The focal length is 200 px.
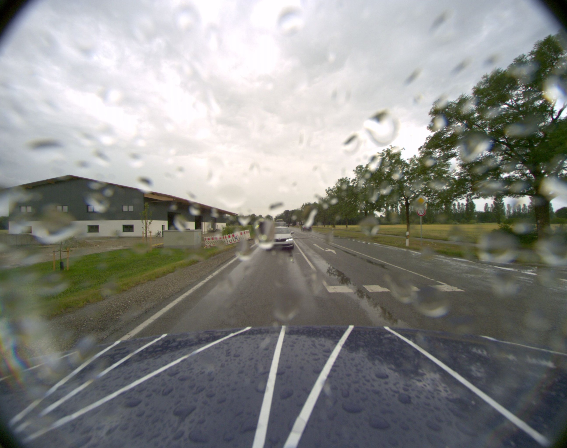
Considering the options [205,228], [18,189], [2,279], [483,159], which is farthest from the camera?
[205,228]

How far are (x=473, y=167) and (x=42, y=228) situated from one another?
193 feet

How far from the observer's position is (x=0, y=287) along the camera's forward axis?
7346 millimetres

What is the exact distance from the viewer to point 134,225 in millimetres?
34344

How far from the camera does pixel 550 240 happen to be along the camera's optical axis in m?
12.3

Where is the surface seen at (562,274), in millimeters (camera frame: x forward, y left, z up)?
(6650, -9278, -1605)

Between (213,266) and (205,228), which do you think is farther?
(205,228)

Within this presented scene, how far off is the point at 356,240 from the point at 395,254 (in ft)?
30.9

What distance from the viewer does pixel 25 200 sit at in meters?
33.8

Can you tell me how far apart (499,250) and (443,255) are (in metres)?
5.06

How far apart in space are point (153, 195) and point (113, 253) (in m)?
22.8

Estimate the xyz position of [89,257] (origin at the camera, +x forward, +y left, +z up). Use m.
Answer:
(13.63, 13.34, -2.15)

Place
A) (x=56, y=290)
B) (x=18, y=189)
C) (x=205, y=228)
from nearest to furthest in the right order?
(x=56, y=290) < (x=18, y=189) < (x=205, y=228)

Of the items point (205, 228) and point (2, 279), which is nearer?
point (2, 279)

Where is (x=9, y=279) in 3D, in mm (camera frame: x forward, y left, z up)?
(8473, 11725, -2256)

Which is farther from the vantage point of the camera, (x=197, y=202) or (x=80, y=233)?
(x=197, y=202)

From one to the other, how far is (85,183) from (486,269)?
5012 cm

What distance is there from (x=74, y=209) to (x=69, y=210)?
89cm

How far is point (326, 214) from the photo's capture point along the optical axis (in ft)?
222

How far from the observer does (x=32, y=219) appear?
111 ft

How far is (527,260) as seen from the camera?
8669mm

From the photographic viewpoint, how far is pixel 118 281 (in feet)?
26.3

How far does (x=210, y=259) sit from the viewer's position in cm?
1085
